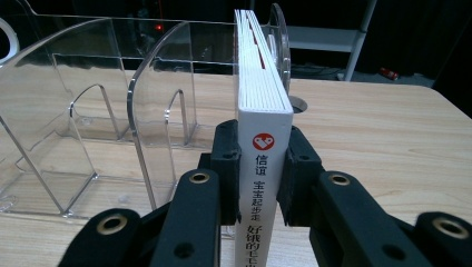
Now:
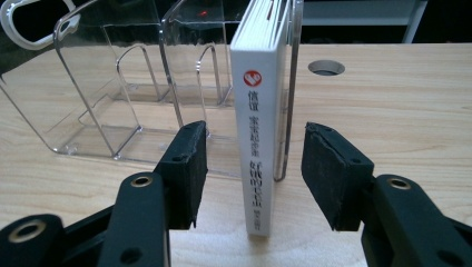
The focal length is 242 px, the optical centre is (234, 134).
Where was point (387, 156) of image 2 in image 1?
hidden
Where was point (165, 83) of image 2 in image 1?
[124, 118]
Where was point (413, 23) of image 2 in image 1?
[355, 51]
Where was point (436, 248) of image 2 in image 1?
on the gripper
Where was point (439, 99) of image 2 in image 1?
[390, 141]
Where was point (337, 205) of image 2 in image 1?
on the gripper
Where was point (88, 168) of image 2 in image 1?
[28, 230]
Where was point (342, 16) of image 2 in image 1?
[295, 40]
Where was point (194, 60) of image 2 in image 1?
[163, 112]
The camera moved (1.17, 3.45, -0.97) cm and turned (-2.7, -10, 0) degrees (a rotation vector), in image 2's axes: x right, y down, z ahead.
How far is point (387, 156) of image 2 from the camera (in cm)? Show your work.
Match in image 1: hidden, so can't triangulate
Depth by eye ≈ 21.1 cm
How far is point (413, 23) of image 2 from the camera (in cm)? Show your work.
Match in image 1: (355, 51)
Lens distortion: small
Corrected for the turn = (355, 51) rotated by (2.7, 10, 0) degrees = (417, 28)
Shift in y = 28 − 23 = 5 px, too small to triangulate
Depth by eye ≈ 148.2 cm
